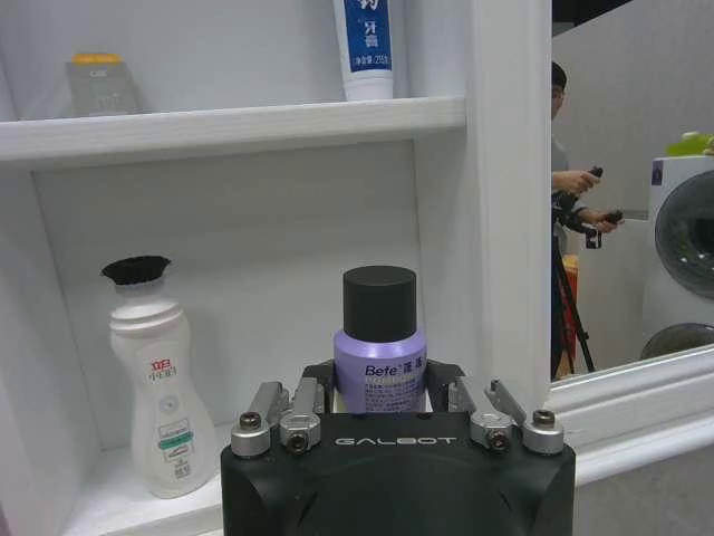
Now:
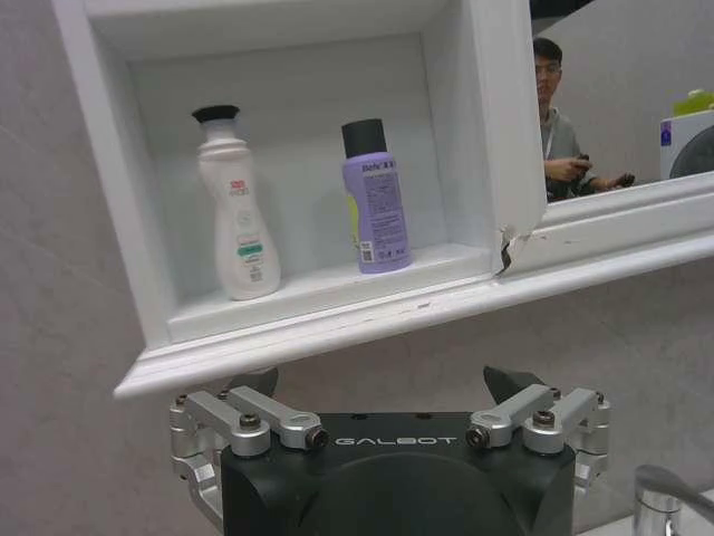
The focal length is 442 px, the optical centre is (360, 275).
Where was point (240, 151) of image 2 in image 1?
[167, 322]
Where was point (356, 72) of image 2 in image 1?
[330, 186]
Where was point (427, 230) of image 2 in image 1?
hidden
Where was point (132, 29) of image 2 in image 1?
[15, 164]
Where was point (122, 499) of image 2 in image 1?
out of view
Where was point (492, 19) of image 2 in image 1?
[505, 176]
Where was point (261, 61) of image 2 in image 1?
[209, 173]
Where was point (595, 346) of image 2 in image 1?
[581, 481]
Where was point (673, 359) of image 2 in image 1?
[663, 489]
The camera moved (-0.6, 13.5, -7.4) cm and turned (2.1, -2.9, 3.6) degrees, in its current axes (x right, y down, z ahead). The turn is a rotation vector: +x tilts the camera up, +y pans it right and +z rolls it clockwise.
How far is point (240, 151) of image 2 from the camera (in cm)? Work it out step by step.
Same point in image 1: (167, 322)
Lens distortion: small
With the camera's turn undone = (167, 322) rotated by (-2.1, 2.9, -3.6) degrees = (196, 348)
Shift in y = 348 - 151 = 197 px
Pixels from centre = 348 - 275 = 73 px
Depth = (focal length * move down - pixels from centre * move ahead) / shift = (442 * 13.5 - 73 * (-7.4)) / 197 = (5967 - (-540.2)) / 197 = 6507.2 / 197 = 33.0 cm
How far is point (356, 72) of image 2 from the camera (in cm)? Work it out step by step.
Same point in image 1: (330, 186)
Lens distortion: small
With the camera's turn undone = (330, 186) rotated by (-2.1, 2.9, -3.6) degrees = (348, 204)
Shift in y = 204 - 72 = 132 px
Pixels from centre = 204 - 275 = -71 px
Depth = (focal length * move down - pixels from centre * move ahead) / shift = (442 * 13.5 - (-71) * (-7.4)) / 132 = (5967 - 525.4) / 132 = 5441.6 / 132 = 41.2 cm
